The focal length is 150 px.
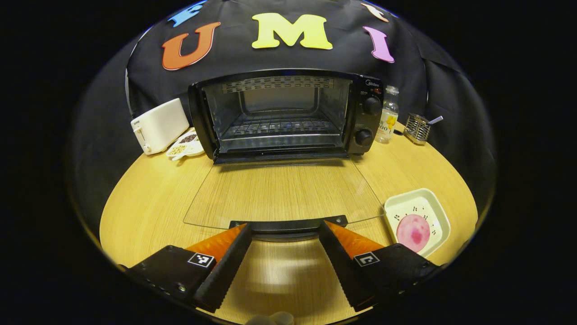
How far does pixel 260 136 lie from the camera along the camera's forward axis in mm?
288

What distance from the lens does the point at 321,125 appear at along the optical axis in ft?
1.02

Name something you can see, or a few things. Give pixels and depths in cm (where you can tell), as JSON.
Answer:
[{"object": "white tray", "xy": [439, 212]}, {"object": "door handle", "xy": [288, 224], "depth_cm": 15.4}, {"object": "seed dish", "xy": [186, 144], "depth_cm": 34.5}, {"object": "tabletop", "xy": [148, 203]}]

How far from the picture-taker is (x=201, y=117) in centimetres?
20.9

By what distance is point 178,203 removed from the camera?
8.07 inches

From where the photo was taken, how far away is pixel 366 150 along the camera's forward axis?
0.850ft

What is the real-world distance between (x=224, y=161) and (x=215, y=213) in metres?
0.12

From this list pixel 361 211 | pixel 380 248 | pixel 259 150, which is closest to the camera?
pixel 380 248

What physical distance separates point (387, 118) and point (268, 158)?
313 millimetres

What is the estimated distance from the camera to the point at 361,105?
196 mm

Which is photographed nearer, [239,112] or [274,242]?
[274,242]

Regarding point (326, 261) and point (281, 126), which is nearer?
point (326, 261)

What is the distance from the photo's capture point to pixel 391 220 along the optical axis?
0.500 feet

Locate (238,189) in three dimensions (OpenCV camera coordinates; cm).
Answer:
(-8.2, 4.6, 23.4)

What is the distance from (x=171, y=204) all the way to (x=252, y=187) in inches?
6.80

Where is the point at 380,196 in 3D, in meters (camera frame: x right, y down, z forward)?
(0.153, 0.057, 0.196)

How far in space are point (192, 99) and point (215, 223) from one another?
228 mm

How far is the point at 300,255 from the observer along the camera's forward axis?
13.8 centimetres
